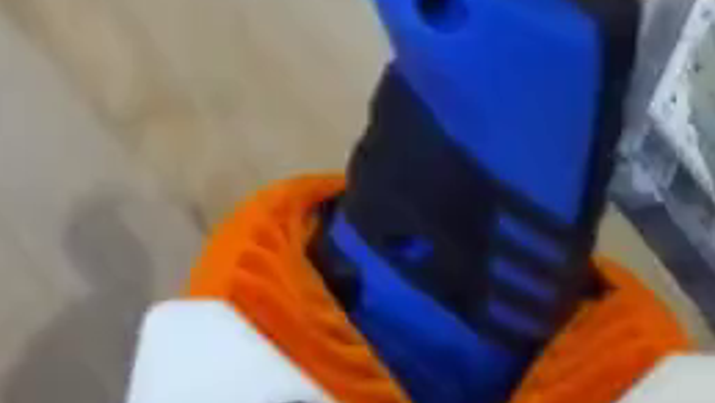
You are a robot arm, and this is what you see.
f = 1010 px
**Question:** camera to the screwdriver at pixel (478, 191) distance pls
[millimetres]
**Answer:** 151 mm.

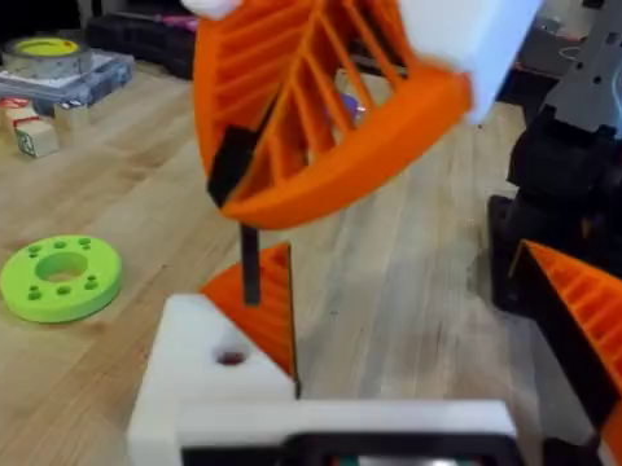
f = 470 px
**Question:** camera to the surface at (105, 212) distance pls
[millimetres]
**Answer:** 463 mm.

